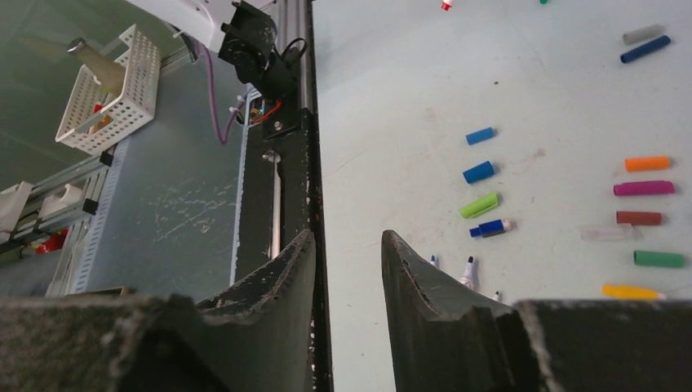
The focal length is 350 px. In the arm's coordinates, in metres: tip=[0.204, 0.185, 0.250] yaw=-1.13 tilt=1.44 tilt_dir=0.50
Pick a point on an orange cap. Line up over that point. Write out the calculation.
Orange cap: pixel (642, 163)
Where the gripper would land: (453, 331)
Error right in the image ~ 0.198 m
Error up in the image ~ 0.131 m
Image right, in the arm's axes = (cos(yaw), sin(yaw)) = (cos(-1.13), sin(-1.13)) = (0.427, -0.904)
Image up, in the arm's axes = (-sin(yaw), cos(yaw)) = (0.904, 0.427)
Move = error right * image right + error up * image up = 0.198 * (0.427, -0.904) + 0.131 * (0.904, 0.427) = (0.203, -0.123) m
Goal = tip + move = (0.204, 0.185) + (0.203, -0.123) = (0.407, 0.062) m
Length of the move = sqrt(0.203**2 + (-0.123)**2) = 0.237 m
Lined up before moving (within 0.02 m)? 0.237 >= 0.02, so no
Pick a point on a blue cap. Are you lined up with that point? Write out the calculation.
Blue cap: pixel (481, 171)
Where the gripper would land: (453, 331)
Error right in the image ~ 0.058 m
Error up in the image ~ 0.160 m
Image right, in the arm's axes = (cos(yaw), sin(yaw)) = (cos(-1.13), sin(-1.13)) = (0.427, -0.904)
Image up, in the arm's axes = (-sin(yaw), cos(yaw)) = (0.904, 0.427)
Move = error right * image right + error up * image up = 0.058 * (0.427, -0.904) + 0.160 * (0.904, 0.427) = (0.169, 0.016) m
Goal = tip + move = (0.204, 0.185) + (0.169, 0.016) = (0.373, 0.201) m
Length of the move = sqrt(0.169**2 + 0.016**2) = 0.170 m
Lined up (within 0.02 m)? 0.170 >= 0.02, so no
